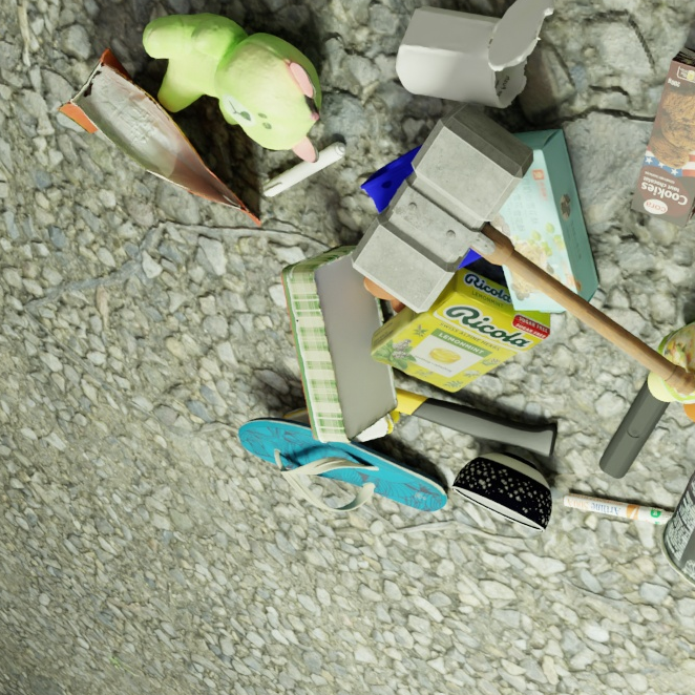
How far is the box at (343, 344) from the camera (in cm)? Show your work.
Edges: (323, 253), (360, 441)
Actual span: about 21.5 cm
Apparent span = sqrt((360 - 323)^2 + (441 - 253)^2) = 192 px
Focal length: about 960 px
Depth = focal length * actual span / apparent span = 960 * 21.5 / 192 = 107.5 cm
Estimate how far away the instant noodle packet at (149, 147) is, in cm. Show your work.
Edges: (101, 54), (257, 224)
Actual span: about 25.2 cm
Apparent span = sqrt((257 - 101)^2 + (224 - 54)^2) = 231 px
Depth = focal length * actual span / apparent span = 960 * 25.2 / 231 = 104.7 cm
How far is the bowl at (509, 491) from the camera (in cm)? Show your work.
Edges: (459, 470), (551, 514)
Actual span: about 12.0 cm
Apparent span = sqrt((551 - 459)^2 + (514 - 470)^2) = 102 px
Depth = focal length * actual span / apparent span = 960 * 12.0 / 102 = 112.9 cm
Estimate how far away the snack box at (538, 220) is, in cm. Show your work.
Edges: (518, 133), (559, 312)
Actual span: about 17.6 cm
Apparent span = sqrt((559 - 518)^2 + (312 - 133)^2) = 184 px
Depth = focal length * actual span / apparent span = 960 * 17.6 / 184 = 91.8 cm
